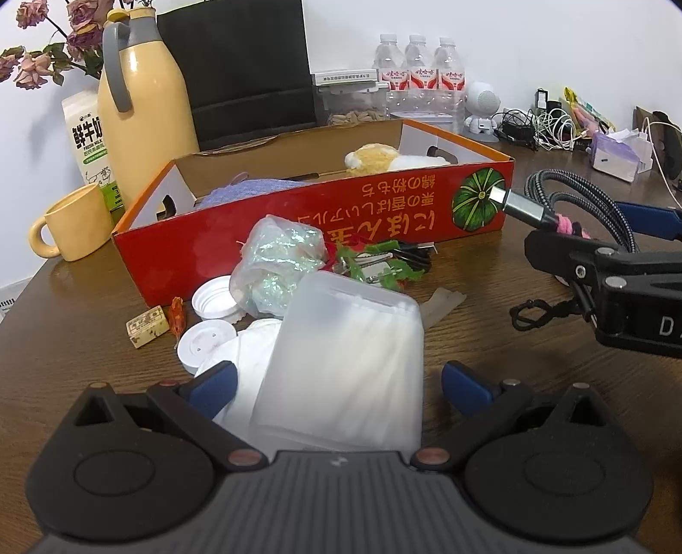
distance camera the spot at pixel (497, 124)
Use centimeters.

About 61.3 centimeters.

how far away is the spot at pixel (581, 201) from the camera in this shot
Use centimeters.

About 15.9 centimeters.

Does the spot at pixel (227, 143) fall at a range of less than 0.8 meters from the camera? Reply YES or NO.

YES.

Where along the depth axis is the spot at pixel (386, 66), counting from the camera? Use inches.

About 20.6 inches.

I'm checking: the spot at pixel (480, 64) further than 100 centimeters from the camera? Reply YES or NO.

NO.

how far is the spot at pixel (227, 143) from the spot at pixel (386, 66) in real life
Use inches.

About 13.2 inches.

